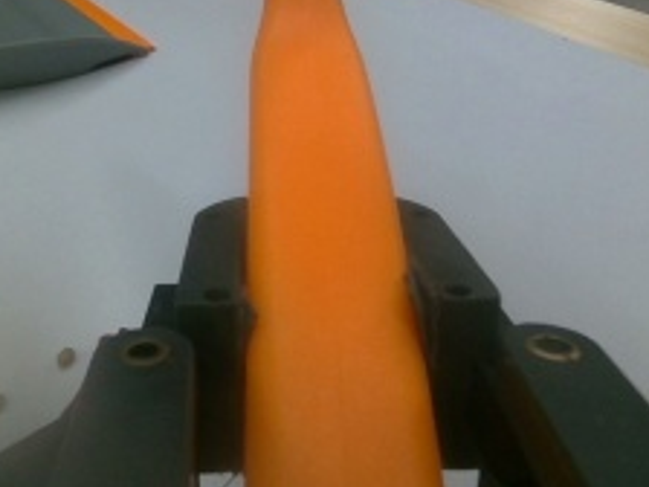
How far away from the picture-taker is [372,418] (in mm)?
74

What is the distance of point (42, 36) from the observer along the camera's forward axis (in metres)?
0.34

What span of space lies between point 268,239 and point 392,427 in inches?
1.23

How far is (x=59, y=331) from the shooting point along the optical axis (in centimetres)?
19.3

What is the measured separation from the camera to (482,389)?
0.256 feet

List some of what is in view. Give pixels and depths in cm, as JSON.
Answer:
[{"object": "handle", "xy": [325, 247], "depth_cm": 8.8}]

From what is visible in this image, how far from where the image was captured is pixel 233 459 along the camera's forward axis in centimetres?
8.1

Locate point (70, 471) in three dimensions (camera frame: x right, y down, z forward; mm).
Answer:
(-22, 20, 53)

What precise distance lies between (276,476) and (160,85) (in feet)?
0.87

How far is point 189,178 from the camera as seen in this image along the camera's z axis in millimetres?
250

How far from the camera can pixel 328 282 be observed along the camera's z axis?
0.09 m

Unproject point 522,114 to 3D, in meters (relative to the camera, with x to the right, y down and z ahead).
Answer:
(0.085, -0.056, 0.282)

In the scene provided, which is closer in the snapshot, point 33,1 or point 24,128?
point 24,128

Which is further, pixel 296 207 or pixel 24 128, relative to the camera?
pixel 24 128

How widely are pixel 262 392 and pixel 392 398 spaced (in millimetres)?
16

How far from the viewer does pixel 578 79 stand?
30.2 centimetres

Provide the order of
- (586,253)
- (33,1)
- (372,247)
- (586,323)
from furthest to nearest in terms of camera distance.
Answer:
(33,1) > (586,253) > (586,323) > (372,247)

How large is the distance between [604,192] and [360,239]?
0.608 feet
